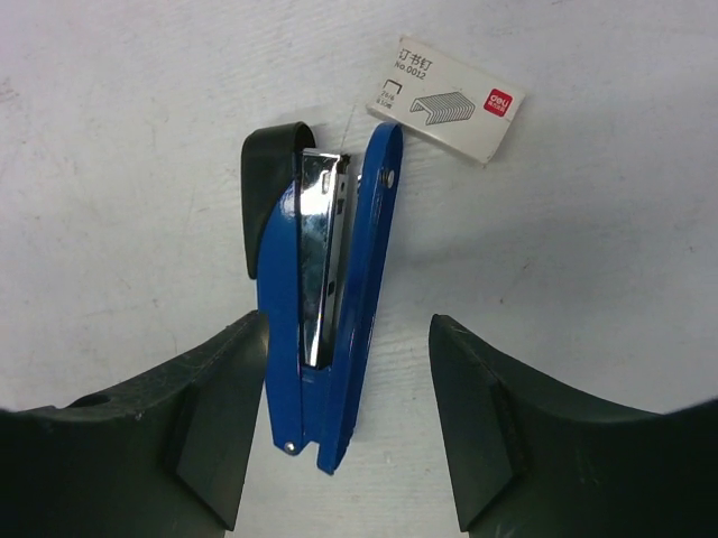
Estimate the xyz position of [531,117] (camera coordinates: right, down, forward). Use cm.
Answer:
(7.1, -6.1, 17.8)

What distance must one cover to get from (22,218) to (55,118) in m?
0.060

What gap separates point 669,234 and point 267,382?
0.180 m

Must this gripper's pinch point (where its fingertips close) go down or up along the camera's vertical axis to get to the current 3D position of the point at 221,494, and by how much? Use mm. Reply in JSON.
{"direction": "down", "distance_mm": 32}

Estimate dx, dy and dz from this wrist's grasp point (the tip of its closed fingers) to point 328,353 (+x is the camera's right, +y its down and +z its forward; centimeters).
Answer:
(-1.0, 1.9, 4.6)

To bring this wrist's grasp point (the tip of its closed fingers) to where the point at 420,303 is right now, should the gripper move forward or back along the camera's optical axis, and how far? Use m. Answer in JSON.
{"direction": "forward", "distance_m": 0.054}

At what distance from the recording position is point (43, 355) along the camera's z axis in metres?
0.257

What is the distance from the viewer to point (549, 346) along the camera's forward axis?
0.195 meters

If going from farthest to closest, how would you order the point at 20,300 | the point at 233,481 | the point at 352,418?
1. the point at 20,300
2. the point at 352,418
3. the point at 233,481

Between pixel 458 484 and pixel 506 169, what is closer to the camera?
pixel 458 484

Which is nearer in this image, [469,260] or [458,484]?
[458,484]

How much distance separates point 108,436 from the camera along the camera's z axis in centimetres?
5.2

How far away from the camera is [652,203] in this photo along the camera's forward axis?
175 millimetres

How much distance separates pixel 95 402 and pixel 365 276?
0.114 m

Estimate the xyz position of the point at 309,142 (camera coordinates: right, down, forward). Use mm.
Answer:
(-20, -53, 189)

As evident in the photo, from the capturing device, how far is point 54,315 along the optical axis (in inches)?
9.82

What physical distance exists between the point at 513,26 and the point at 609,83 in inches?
1.72

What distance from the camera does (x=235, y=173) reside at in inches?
8.23

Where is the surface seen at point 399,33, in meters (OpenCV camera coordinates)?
(0.018, -0.097, 0.181)

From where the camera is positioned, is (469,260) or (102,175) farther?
(102,175)

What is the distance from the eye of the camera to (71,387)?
0.845 ft

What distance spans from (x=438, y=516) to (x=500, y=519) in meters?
0.167

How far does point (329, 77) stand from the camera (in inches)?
7.52

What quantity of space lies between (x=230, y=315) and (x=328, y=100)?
11.5 centimetres

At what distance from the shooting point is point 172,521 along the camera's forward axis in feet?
0.245

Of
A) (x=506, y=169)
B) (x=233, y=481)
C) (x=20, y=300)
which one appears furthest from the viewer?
(x=20, y=300)

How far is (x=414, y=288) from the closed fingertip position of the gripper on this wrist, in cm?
6.2
